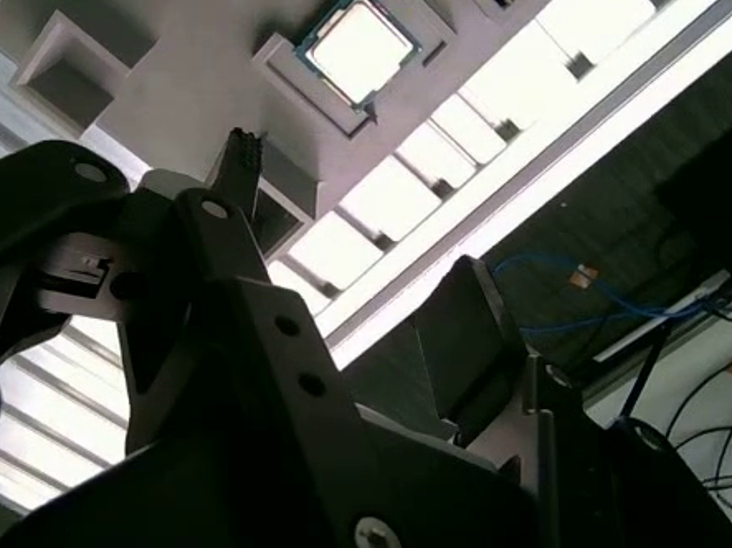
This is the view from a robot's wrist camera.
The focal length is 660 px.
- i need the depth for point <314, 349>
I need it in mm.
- approx. 88 millimeters
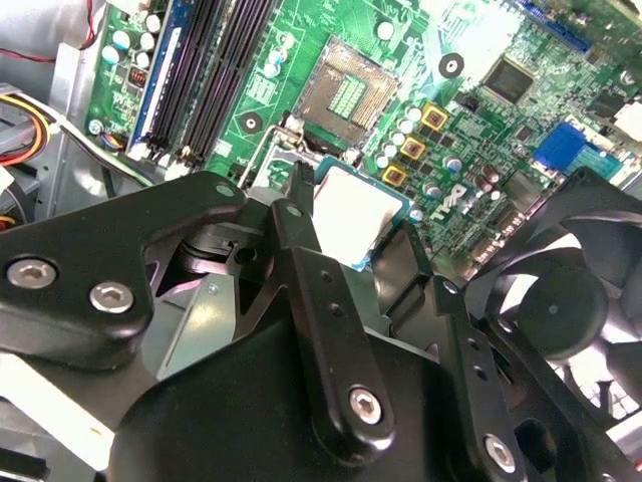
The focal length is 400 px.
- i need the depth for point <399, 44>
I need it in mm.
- approx. 190 millimeters
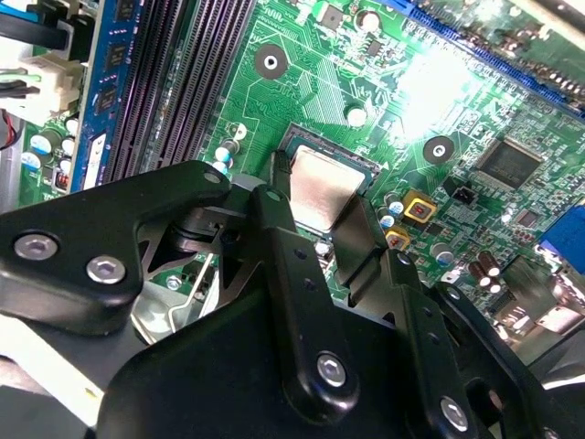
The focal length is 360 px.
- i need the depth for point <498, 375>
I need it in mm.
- approx. 96 millimeters
